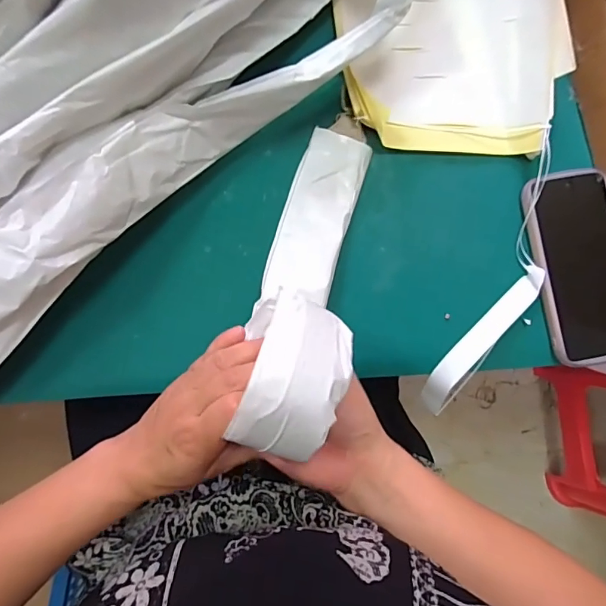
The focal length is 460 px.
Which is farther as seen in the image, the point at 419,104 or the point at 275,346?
the point at 419,104

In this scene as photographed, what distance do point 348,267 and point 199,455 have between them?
19.9 cm

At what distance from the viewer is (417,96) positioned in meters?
0.409

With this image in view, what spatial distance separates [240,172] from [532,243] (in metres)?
0.268

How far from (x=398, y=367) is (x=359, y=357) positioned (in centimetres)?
3.6

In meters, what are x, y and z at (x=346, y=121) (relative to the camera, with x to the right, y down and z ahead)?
(0.037, -0.157, 0.397)

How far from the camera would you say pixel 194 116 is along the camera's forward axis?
1.107 ft

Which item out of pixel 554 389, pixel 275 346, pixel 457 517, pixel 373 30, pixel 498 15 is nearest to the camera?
pixel 275 346

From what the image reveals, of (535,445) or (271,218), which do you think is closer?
(271,218)

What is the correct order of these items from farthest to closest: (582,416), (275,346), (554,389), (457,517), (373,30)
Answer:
(554,389) > (582,416) > (373,30) > (457,517) > (275,346)

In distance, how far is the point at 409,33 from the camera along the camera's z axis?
0.409 meters

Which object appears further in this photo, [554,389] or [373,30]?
[554,389]

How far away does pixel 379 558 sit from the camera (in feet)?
0.797

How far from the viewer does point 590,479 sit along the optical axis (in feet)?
3.434

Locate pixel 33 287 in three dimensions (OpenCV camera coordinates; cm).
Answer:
(-18.1, -1.0, 30.8)

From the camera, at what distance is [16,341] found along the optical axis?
32.9cm

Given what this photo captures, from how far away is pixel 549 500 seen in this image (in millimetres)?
1164

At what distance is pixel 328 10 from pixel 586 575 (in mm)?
480

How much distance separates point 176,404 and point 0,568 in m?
0.142

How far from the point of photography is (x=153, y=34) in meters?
0.314

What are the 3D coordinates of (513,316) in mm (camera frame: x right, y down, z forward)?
(184, 12, 399)

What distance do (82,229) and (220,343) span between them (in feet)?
0.404

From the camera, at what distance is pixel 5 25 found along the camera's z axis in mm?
300
